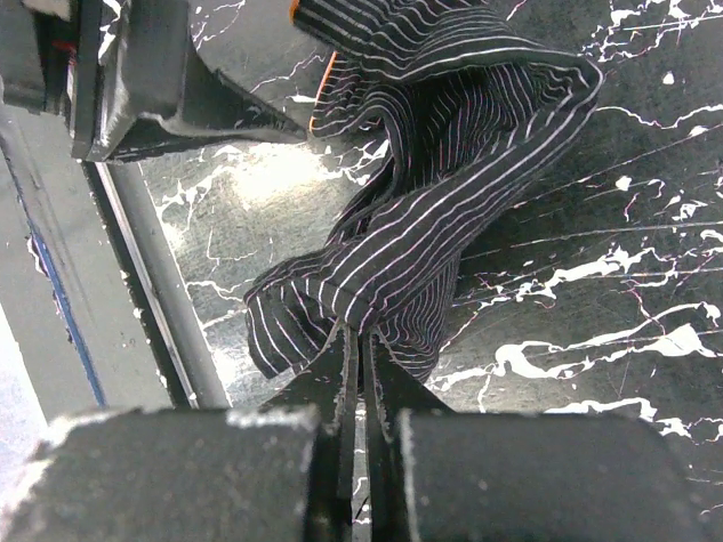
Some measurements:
Find out if the surface at [0, 248] is farther than 10 centimetres from the camera
True or false?
Answer:
true
What's the range from the camera to the surface at [666, 95]? (Unit: centimeters)
Answer:
20.1 centimetres
Estimate the depth separation of the surface at [700, 50] relative to the surface at [218, 516]. (Unit: centimeters)
Answer:
16.1 centimetres
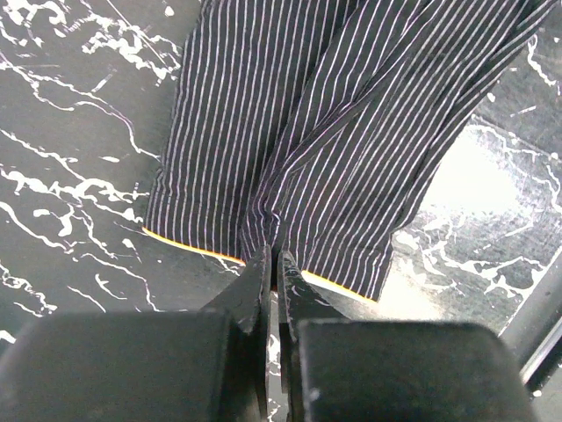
Find out if the surface at [548, 145] is farther than 10 centimetres from the camera
True or false?
Answer:
true
What's the range from the camera to the surface at [204, 192]? (Unit: centimeters)
Answer:
22.2 centimetres
Estimate the depth separation of the surface at [95, 200] relative to the surface at [387, 83]. (Unit: centimeters)
Answer:
4.3 centimetres
